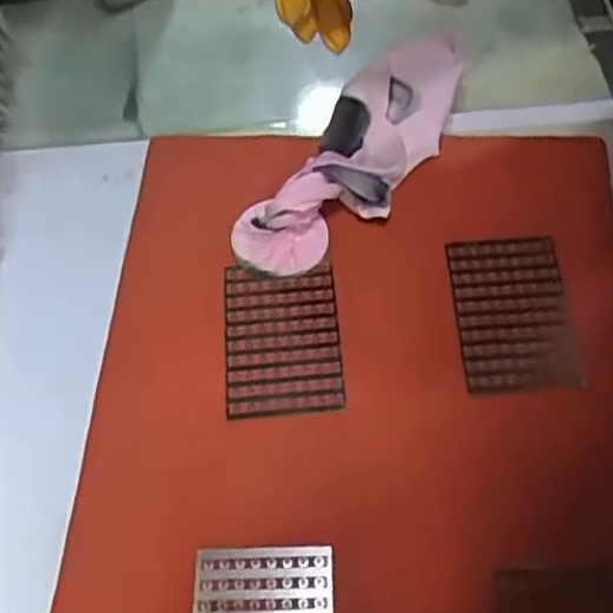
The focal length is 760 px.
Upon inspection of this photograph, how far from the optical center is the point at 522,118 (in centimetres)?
44.4

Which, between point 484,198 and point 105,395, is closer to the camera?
point 105,395

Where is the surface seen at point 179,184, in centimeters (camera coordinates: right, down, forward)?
(-7.4, -7.1, 43.9)

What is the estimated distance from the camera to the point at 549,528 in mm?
332

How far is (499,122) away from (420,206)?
7.9 cm

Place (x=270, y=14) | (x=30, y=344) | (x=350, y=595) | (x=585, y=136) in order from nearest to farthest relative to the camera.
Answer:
(x=350, y=595)
(x=30, y=344)
(x=585, y=136)
(x=270, y=14)

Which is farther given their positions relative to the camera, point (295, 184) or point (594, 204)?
point (594, 204)

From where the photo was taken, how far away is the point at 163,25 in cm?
51.8

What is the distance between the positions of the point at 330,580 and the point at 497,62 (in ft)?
1.112

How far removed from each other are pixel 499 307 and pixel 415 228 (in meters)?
0.066

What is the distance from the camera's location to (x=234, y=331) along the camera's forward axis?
0.379 meters

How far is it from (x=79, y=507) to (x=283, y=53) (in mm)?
333

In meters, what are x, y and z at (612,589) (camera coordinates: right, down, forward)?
(0.128, 0.119, 0.317)

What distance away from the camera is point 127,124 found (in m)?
0.482

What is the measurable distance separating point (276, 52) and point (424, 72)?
0.121 metres

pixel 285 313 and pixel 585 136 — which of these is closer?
pixel 285 313

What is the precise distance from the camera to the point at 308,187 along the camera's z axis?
0.379m

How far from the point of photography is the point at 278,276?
1.288 feet

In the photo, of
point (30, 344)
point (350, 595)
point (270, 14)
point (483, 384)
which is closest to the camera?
point (350, 595)

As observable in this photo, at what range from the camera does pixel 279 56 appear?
20.79 inches

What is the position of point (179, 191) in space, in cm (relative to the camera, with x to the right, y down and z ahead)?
(-7.3, -6.7, 43.6)

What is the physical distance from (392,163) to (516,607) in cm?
22.4

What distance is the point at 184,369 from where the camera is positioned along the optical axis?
0.384 meters
